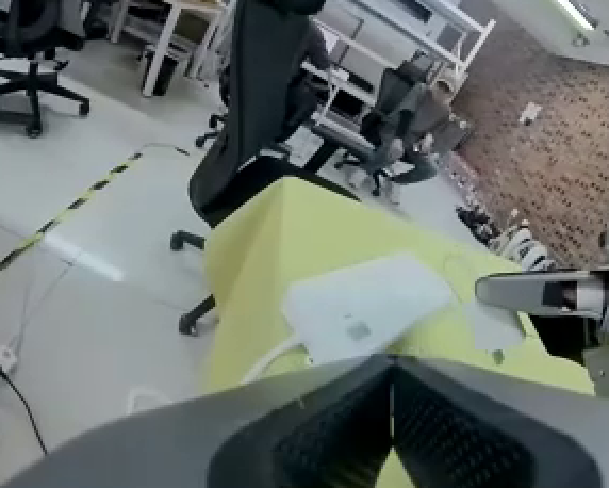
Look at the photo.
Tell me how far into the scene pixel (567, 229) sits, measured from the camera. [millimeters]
2412
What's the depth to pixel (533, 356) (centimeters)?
39.0
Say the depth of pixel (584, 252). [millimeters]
2172
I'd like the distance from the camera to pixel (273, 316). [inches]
11.3
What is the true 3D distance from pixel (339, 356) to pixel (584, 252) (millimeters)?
3074
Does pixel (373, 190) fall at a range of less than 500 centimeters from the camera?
yes
